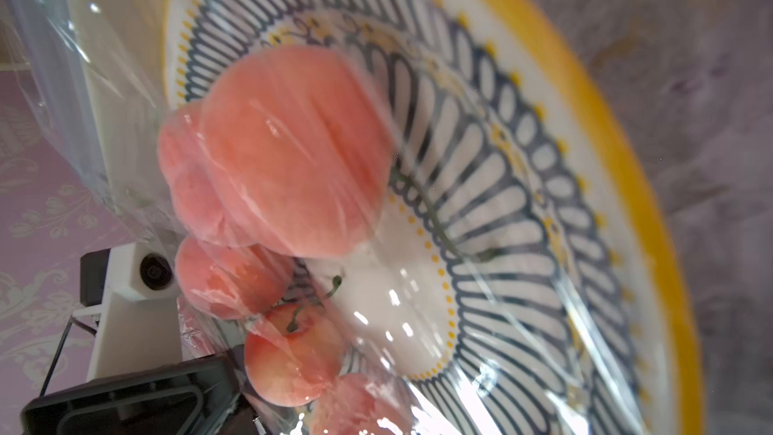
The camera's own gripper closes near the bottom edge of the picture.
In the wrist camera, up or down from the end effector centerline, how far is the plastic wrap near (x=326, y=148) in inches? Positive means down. -3.1
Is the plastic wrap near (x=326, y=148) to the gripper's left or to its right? left
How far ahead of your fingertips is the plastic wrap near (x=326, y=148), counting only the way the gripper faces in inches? 0.4
